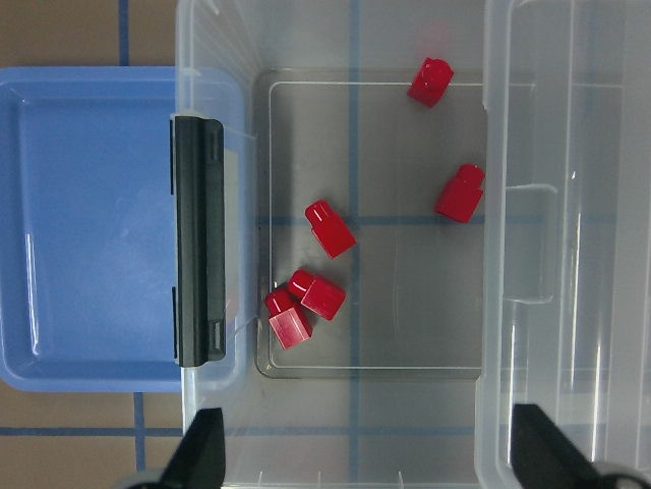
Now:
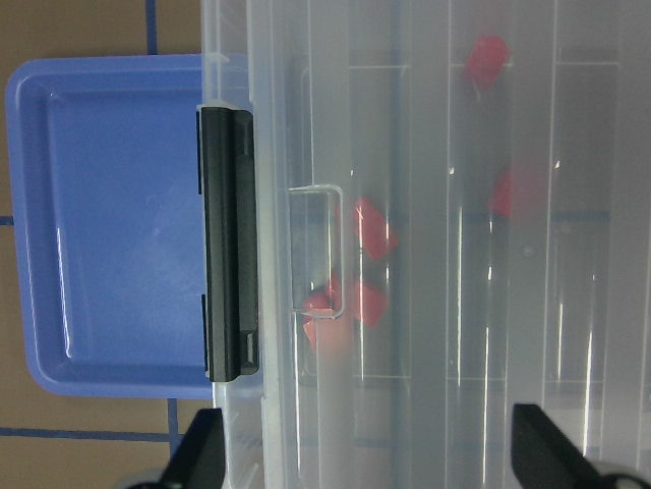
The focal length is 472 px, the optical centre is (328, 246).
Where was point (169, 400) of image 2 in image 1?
[135, 394]
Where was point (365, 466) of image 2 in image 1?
[324, 452]
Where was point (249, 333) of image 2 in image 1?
[217, 322]
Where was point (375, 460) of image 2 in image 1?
[334, 447]
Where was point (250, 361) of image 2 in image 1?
[217, 348]
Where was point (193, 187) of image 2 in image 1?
[162, 190]
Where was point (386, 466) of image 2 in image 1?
[343, 452]
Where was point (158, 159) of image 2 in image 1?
[127, 163]
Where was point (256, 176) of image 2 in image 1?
[224, 179]
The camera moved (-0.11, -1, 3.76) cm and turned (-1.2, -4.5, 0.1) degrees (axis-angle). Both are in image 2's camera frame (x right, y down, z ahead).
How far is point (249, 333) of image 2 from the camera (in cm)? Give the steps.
Match in image 1: (217, 322)
Lens distortion: small
Corrected for the turn = (217, 322) rotated by (1.2, 4.5, -0.1) degrees = (256, 311)
Disparity in y = 311 - 333 = -22 px
Pixels from centre = 311 - 246 = 65 px
Depth = (focal length * move down - pixels from centre * move ahead) / disparity = (472 * (-1) - 65 * 3.76) / (-22) = (-472 - 244.4) / (-22) = -716.4 / (-22) = 32.6 cm
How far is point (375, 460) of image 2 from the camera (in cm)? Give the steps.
Match in image 1: (334, 447)
Lens distortion: small
Corrected for the turn = (334, 447) rotated by (1.2, 4.5, -0.1) degrees = (371, 436)
Disparity in y = 436 - 460 = -24 px
Pixels from centre = 436 - 246 = 190 px
Depth = (focal length * move down - pixels from centre * move ahead) / disparity = (472 * (-1) - 190 * 3.76) / (-24) = (-472 - 714.4) / (-24) = -1186.4 / (-24) = 49.4 cm
